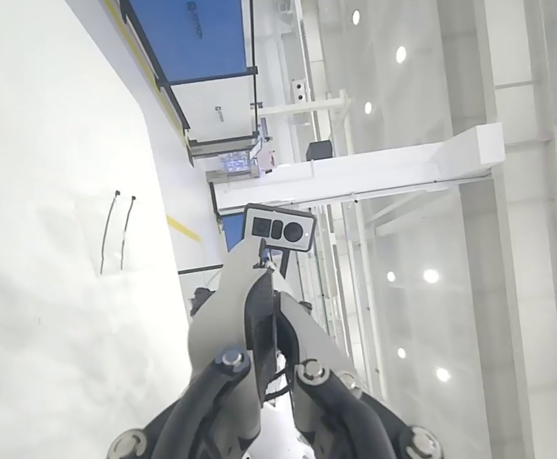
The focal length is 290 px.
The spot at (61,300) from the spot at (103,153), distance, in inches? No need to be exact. 9 in.
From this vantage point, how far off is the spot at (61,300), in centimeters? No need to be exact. 27 cm.
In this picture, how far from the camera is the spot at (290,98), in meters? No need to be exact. 4.37 m.
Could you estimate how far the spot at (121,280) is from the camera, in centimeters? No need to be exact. 40 cm.
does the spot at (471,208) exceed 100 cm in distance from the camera Yes.
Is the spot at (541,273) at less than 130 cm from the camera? No.
